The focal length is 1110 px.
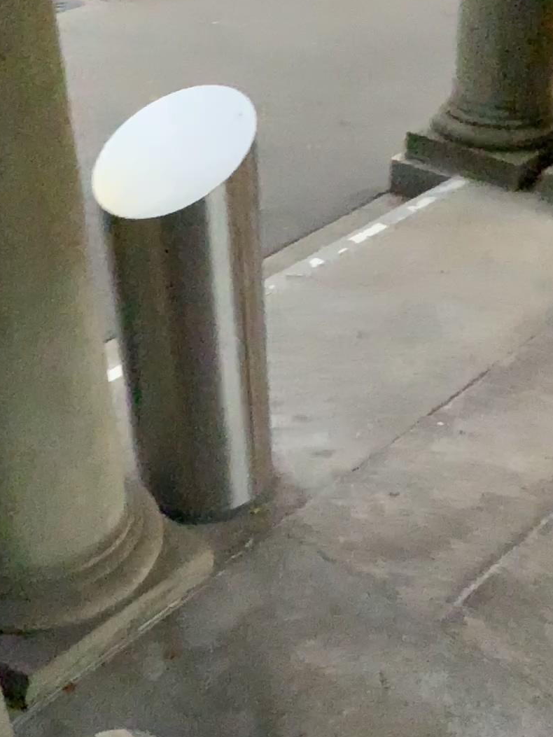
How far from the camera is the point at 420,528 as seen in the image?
2.90 m

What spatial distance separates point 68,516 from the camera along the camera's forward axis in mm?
2430

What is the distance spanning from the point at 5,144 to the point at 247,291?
2.74 feet

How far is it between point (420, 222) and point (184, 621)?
7.40 feet

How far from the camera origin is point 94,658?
8.22 feet

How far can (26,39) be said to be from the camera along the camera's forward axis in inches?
76.0

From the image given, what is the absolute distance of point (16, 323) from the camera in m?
2.15

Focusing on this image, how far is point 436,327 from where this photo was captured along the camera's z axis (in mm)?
3741

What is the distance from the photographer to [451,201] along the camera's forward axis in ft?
14.9

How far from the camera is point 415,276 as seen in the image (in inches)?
159

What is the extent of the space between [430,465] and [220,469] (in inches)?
25.4

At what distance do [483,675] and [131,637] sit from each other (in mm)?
816

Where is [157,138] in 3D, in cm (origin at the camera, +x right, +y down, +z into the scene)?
(-27, -52, 257)

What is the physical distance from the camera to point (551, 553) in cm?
280

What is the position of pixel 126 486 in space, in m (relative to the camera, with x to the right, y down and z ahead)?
(-0.35, 0.27, 2.58)

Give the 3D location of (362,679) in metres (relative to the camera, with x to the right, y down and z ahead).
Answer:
(0.19, 0.70, 2.48)
